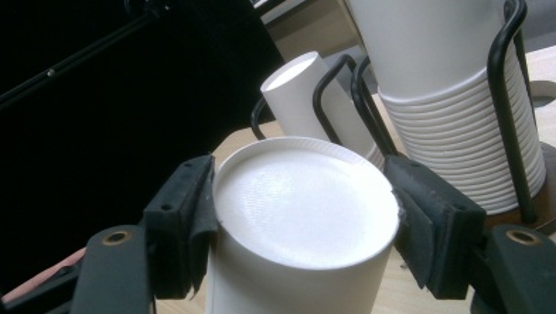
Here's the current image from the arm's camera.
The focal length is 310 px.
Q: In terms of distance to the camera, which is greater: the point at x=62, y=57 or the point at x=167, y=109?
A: point at x=167, y=109
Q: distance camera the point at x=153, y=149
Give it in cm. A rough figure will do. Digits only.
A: 119
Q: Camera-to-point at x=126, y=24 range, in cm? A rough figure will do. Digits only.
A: 112
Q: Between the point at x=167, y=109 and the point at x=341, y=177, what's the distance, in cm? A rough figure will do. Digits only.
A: 123
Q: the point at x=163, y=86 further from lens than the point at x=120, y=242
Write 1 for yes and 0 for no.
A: 1
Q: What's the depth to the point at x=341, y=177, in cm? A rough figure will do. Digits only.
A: 10
